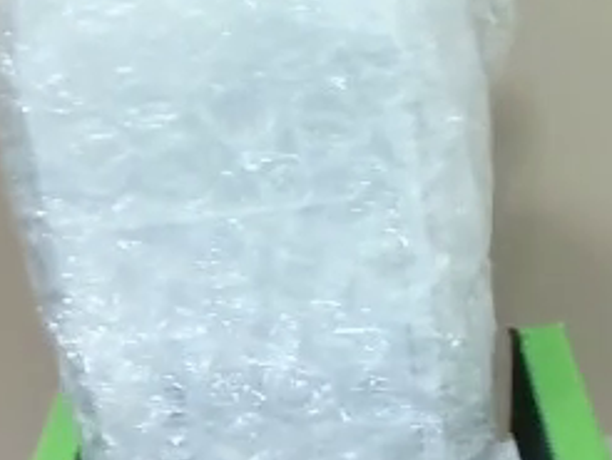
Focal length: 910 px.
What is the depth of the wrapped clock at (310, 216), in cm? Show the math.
Real size ≈ 5.6 cm
Edge pixels: (15, 215), (490, 217)
Size in the image = √((490 - 15)² + (217 - 215)²) = 475 px
Distance = focal length · real size / size in the image = 910 · 5.6 / 475 = 10.7 cm
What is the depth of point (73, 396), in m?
0.110
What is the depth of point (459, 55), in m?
0.099
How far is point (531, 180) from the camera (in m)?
0.182
